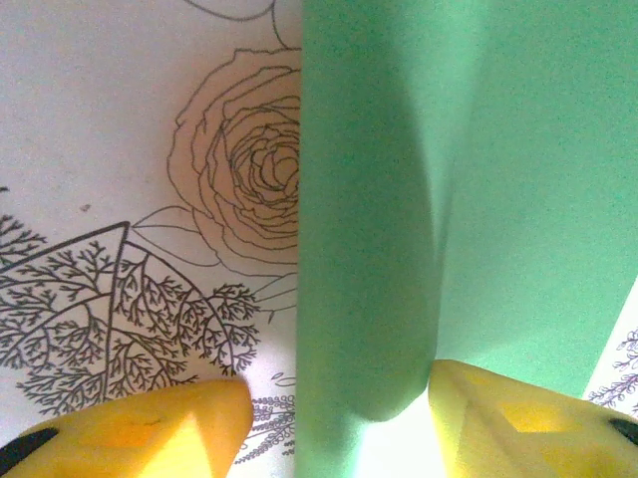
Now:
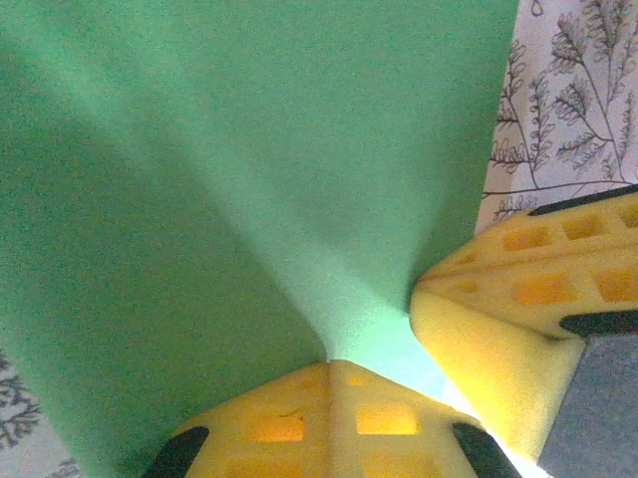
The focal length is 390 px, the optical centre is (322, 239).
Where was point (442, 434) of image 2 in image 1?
moved
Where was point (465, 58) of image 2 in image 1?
out of view
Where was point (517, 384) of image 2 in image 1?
out of view
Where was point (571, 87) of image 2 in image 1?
out of view
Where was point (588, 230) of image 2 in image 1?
out of view
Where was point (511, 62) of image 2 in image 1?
out of view
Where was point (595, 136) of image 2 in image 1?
out of view
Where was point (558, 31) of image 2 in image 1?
out of view
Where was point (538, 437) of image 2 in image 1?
out of view
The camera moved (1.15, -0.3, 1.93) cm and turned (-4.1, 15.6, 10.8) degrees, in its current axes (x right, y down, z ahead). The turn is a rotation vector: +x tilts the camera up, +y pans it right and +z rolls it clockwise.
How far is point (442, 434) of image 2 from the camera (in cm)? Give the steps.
Match in image 1: it moved, so can't triangulate
Depth ≈ 6.0 cm
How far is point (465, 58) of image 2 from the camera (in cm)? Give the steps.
Match in image 1: out of view, so can't triangulate
Depth ≈ 7.3 cm
